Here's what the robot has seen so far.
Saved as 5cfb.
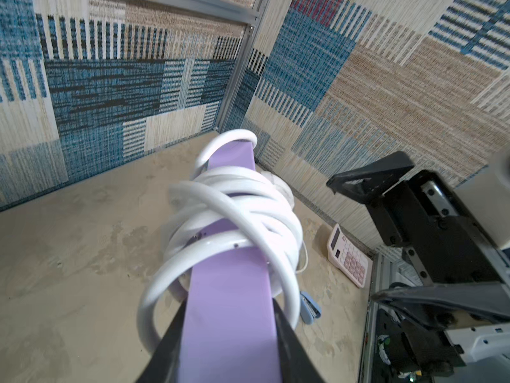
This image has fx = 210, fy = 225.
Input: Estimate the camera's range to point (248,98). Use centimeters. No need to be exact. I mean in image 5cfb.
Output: 77 cm.
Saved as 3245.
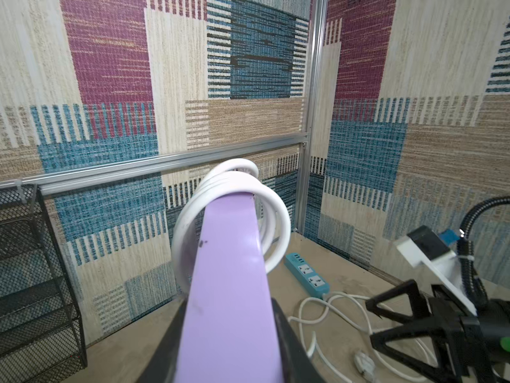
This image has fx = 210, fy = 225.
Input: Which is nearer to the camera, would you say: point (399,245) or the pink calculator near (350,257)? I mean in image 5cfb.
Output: Point (399,245) is closest.
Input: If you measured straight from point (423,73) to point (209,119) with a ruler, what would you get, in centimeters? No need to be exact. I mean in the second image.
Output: Around 53 cm, point to point.
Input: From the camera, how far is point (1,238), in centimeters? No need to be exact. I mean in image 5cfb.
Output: The depth is 32 cm.
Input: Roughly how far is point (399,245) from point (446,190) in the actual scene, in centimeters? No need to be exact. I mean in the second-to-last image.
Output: About 7 cm apart.
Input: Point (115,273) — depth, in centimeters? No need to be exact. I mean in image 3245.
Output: Roughly 47 cm.
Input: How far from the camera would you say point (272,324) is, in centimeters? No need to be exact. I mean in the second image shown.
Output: Depth: 8 cm.
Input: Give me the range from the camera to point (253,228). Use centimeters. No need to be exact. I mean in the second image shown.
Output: Somewhere near 13 cm.
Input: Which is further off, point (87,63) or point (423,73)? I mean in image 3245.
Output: Point (423,73), by depth.
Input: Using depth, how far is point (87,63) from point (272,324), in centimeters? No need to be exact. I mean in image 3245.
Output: About 45 cm, straight-line.
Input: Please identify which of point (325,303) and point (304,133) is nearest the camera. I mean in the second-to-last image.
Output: Should be point (325,303).
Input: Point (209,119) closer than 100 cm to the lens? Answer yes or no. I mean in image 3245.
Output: yes
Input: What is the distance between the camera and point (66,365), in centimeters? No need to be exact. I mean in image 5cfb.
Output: Around 28 cm.
